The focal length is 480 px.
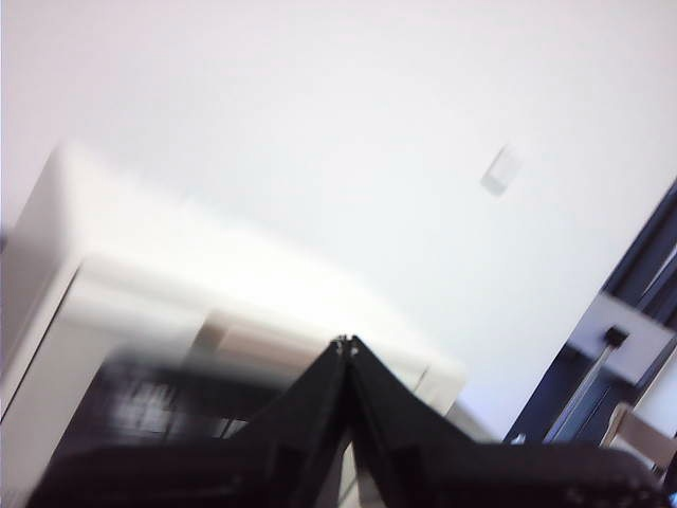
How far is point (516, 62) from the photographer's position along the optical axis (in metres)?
0.93

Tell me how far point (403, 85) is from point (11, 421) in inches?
28.93

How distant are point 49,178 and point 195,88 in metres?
0.38

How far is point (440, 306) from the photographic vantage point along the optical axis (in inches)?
43.30

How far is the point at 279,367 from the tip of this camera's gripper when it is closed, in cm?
22.7

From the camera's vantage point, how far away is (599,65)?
40.50 inches

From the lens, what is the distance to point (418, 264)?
3.326 ft

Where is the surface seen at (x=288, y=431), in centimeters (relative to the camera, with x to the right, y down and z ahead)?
(-1.0, 3.0, 8.2)

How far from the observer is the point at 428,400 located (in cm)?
44.9

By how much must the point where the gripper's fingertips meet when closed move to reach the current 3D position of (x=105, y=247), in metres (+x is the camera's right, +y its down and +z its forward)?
(-0.124, -0.033, 0.123)

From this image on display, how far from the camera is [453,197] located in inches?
38.85

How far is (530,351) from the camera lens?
1.36 meters

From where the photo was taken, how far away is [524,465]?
5.4cm

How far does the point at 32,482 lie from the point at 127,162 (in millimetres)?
484

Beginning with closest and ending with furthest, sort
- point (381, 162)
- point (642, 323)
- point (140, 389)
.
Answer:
1. point (140, 389)
2. point (381, 162)
3. point (642, 323)

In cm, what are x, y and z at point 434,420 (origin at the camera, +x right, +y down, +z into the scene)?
(1.6, 2.9, 8.5)

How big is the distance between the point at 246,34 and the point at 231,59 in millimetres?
41

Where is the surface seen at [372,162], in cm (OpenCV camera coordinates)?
(4.7, -16.5, 85.9)

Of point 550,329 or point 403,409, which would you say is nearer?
point 403,409

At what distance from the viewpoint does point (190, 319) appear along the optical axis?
0.29 m

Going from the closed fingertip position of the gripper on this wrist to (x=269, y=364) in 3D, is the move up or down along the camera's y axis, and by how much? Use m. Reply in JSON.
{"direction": "down", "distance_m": 0.047}

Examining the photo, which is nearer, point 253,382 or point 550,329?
point 253,382

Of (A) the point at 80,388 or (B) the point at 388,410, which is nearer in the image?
(B) the point at 388,410

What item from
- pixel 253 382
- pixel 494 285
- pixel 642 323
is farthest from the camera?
pixel 642 323

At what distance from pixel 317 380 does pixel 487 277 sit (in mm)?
1094

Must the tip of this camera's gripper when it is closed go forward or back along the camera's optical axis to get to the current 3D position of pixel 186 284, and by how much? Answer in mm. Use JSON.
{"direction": "forward", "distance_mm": 151}

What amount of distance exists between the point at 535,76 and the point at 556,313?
698 millimetres
